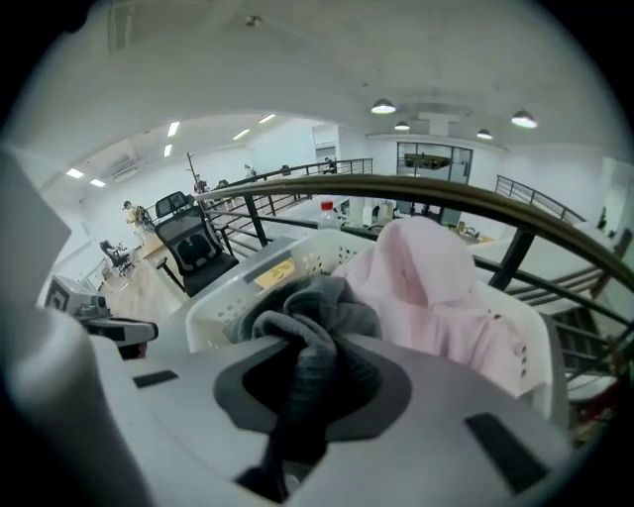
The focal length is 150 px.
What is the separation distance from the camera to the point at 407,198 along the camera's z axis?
42.1cm

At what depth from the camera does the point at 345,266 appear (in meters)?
0.203

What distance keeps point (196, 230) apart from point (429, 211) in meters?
7.924

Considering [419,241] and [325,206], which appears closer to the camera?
[419,241]

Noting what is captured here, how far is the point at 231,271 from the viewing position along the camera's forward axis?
1.862 feet

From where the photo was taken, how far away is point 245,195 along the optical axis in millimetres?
925

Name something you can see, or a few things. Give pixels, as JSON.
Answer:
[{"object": "pink garment", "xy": [428, 288]}, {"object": "grey garment", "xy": [309, 322]}]

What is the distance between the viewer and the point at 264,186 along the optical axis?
0.764 meters

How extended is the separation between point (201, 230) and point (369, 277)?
1.742m

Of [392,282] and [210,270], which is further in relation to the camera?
[210,270]

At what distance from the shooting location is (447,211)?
16.958ft

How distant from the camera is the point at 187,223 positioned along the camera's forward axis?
4.038ft

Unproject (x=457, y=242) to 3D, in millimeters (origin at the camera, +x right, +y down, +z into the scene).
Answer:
(117, -12, 99)

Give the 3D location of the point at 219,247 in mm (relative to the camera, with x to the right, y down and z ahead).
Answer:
(-1054, -103, 1431)

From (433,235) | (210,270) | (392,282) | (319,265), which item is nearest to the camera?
(433,235)

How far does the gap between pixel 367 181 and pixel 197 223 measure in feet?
5.383

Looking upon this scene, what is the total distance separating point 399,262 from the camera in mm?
147

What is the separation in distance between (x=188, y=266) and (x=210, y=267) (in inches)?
11.71
